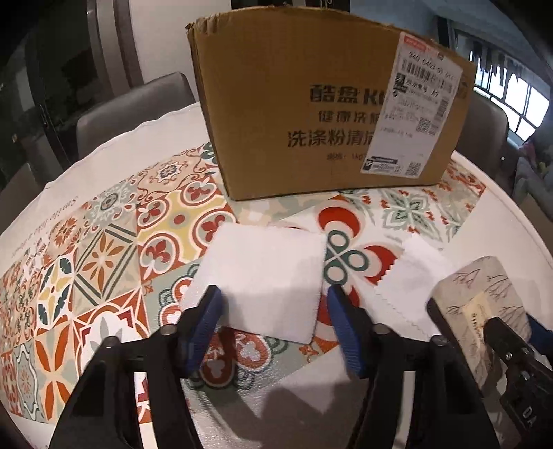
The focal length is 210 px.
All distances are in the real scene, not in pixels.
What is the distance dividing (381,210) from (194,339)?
0.17m

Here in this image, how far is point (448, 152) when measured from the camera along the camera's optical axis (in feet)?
0.48

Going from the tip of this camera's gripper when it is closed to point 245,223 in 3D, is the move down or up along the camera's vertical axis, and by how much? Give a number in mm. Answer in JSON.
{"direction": "up", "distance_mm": 44}

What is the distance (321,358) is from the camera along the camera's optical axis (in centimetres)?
10.0

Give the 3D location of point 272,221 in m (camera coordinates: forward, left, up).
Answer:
(0.165, 0.001, 0.010)

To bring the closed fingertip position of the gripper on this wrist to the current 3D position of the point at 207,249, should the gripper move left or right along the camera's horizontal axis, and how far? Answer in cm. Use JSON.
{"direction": "left", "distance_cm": 4.8}

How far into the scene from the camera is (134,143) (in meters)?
0.33

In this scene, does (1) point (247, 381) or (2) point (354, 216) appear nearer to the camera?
(1) point (247, 381)

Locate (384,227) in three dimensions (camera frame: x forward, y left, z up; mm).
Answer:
(155, -88, 6)

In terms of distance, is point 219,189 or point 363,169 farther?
point 219,189

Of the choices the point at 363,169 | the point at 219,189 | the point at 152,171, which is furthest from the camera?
the point at 152,171

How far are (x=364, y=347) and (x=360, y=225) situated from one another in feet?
0.35

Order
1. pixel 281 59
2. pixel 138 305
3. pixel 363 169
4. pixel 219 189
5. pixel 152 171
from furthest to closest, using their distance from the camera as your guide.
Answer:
pixel 152 171 → pixel 219 189 → pixel 363 169 → pixel 138 305 → pixel 281 59

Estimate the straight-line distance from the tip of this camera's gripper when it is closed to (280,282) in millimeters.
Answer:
7

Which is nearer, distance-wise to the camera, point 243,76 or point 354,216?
point 243,76

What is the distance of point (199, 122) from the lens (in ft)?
1.10

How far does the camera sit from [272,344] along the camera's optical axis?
0.352ft

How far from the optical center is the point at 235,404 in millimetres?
85

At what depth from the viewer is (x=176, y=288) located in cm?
13.2

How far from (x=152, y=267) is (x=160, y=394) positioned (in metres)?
0.12

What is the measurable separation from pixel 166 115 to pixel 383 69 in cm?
50.1

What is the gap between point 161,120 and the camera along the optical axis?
0.40m

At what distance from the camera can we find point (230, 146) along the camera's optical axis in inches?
5.33

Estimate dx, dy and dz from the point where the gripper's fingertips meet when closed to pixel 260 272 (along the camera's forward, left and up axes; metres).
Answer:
(0.005, 0.009, 0.011)

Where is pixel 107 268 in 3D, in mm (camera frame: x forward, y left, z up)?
(144, 148, -30)

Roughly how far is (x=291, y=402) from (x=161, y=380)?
0.07 meters

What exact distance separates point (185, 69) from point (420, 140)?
4.331 ft
